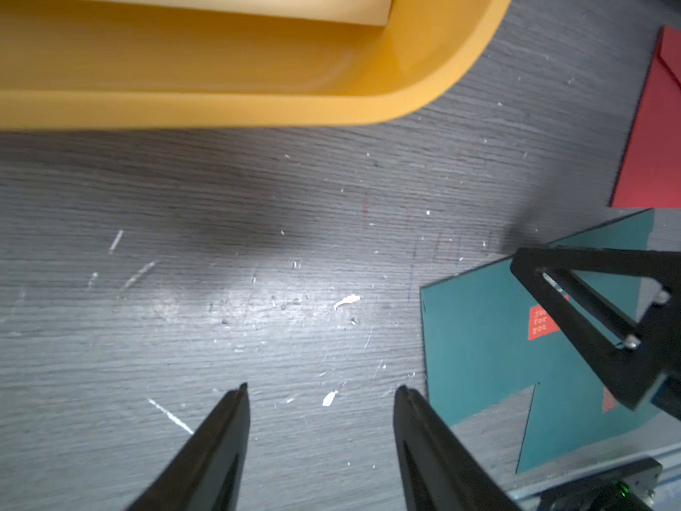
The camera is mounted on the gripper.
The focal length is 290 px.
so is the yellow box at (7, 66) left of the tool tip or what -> yes
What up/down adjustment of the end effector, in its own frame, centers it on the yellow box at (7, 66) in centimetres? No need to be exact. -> up: 10 cm
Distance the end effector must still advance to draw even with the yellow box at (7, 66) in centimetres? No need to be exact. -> approx. 5 cm
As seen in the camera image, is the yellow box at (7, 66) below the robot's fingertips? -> no
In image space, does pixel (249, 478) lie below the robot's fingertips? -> yes
